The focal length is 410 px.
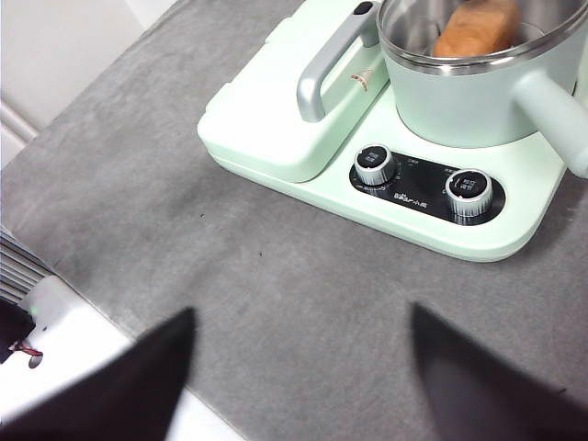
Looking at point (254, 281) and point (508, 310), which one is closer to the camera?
point (508, 310)

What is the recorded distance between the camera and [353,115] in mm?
405

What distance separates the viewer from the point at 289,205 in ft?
1.525

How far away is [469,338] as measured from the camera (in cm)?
32.5

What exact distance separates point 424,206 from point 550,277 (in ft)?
0.366

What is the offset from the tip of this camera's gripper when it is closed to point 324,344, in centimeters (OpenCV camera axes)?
(1.9, 8.0, 23.9)

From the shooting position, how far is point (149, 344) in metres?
0.096

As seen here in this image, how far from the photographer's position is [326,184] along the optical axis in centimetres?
38.9

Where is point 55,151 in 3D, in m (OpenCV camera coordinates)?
(-0.423, -0.117, 0.717)

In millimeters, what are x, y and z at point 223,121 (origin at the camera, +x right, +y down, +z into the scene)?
(-83, -105, 445)

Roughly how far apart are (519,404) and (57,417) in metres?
0.079

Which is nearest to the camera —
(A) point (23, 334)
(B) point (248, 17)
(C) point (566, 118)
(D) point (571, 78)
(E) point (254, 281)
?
(C) point (566, 118)

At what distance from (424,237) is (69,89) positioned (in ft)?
4.439

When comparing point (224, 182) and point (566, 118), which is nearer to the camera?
point (566, 118)

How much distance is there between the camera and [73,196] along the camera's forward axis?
0.622 m

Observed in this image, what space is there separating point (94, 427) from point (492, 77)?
0.307 metres

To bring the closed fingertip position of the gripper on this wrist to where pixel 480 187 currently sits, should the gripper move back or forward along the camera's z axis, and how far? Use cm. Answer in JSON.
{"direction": "forward", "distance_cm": 18.7}

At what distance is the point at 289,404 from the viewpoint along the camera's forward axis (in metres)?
0.344

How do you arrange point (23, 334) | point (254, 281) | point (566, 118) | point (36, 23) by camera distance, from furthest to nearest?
point (36, 23) → point (23, 334) → point (254, 281) → point (566, 118)

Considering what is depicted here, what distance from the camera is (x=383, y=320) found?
35.6 centimetres

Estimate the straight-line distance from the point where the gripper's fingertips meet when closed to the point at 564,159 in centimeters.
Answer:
22.9

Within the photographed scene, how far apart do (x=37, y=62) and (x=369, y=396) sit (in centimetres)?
135.8

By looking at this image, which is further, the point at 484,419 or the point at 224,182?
the point at 224,182

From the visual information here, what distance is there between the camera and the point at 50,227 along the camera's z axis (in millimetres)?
599

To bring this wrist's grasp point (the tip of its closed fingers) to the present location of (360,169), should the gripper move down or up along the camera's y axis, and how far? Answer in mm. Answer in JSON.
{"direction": "up", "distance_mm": 73}

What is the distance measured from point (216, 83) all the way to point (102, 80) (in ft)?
0.969

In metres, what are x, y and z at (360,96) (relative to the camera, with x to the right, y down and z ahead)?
(0.058, -0.121, 0.407)
